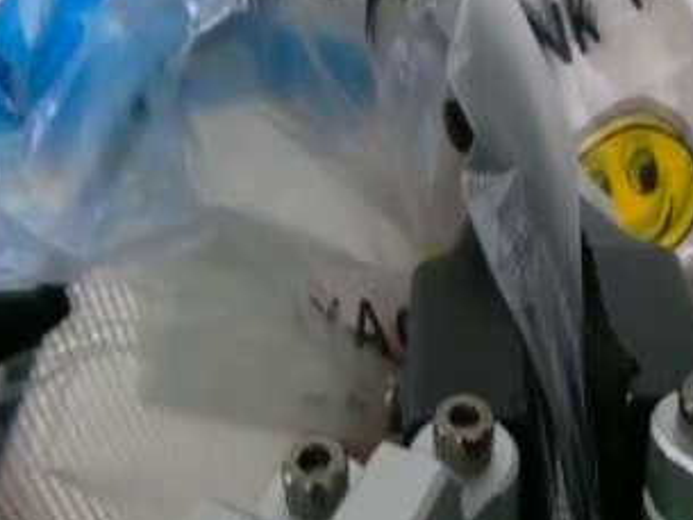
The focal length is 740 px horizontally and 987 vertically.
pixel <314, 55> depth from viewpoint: 14.8 cm.
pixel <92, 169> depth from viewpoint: 19.9 cm.
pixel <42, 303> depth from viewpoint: 21.8 cm.
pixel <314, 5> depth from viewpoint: 14.4 cm.
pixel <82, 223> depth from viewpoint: 20.6 cm.
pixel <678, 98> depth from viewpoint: 35.5 cm.
